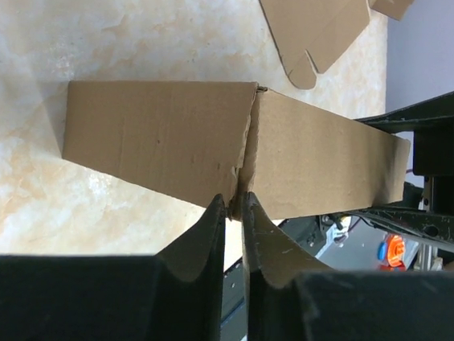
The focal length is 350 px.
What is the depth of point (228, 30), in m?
0.385
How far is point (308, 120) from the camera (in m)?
0.184
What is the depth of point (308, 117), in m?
0.183
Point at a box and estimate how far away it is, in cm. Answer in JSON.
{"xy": [197, 140], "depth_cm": 17.3}
